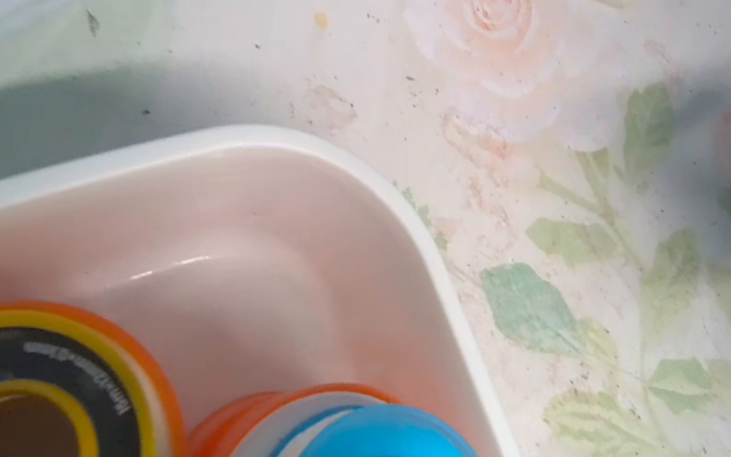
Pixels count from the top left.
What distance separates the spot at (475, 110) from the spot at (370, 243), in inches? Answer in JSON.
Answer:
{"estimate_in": 4.3}
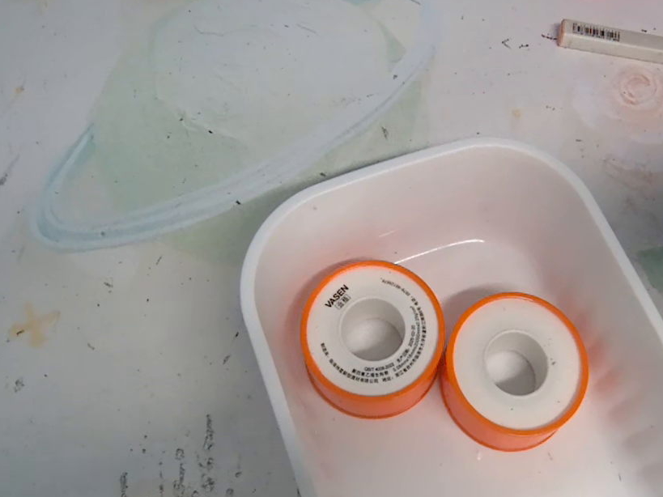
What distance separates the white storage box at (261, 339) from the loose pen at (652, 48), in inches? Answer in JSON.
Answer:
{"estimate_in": 12.6}
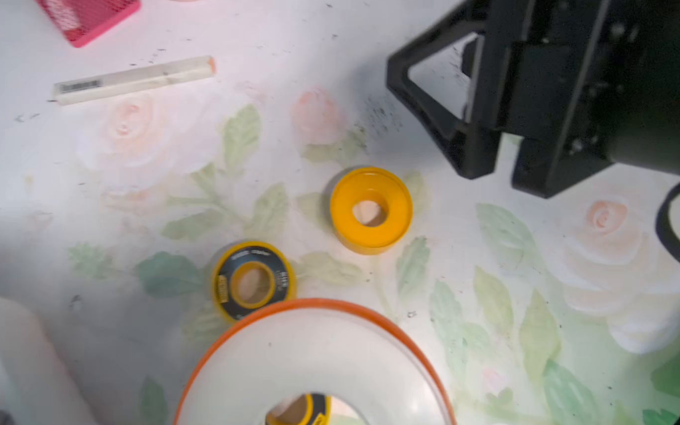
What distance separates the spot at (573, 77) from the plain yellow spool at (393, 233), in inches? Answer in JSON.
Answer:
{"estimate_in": 5.3}
